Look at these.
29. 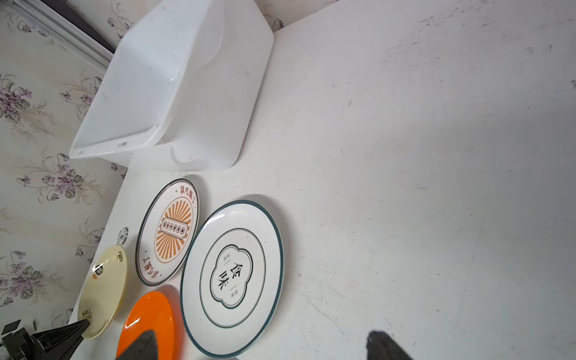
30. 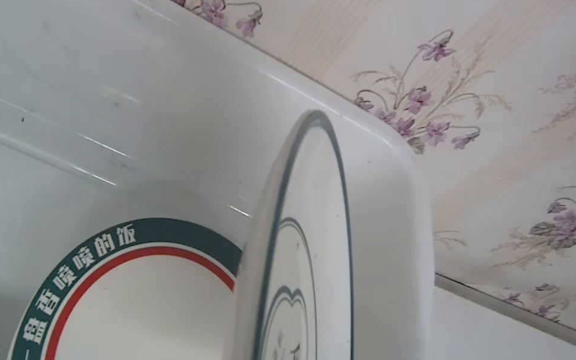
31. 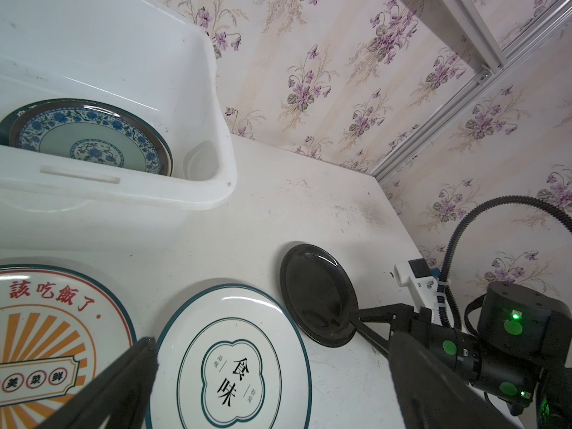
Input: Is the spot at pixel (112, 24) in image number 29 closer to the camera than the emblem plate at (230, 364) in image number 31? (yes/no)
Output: no
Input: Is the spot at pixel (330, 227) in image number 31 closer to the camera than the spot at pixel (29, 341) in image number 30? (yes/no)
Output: no
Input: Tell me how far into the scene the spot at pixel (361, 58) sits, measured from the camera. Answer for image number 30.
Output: approximately 12.6 in
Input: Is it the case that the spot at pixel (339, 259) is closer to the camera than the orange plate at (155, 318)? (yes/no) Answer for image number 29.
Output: yes
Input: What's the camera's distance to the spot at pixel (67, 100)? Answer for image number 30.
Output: approximately 11.9 in
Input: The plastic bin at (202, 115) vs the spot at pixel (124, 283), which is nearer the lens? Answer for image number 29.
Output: the plastic bin at (202, 115)
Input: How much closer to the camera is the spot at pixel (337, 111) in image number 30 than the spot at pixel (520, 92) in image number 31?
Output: 12.6 in
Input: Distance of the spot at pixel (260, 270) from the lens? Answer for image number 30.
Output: approximately 3.4 in
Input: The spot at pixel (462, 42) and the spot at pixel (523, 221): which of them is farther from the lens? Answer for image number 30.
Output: the spot at pixel (523, 221)
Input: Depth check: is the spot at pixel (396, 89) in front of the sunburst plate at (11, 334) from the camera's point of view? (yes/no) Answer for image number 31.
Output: no
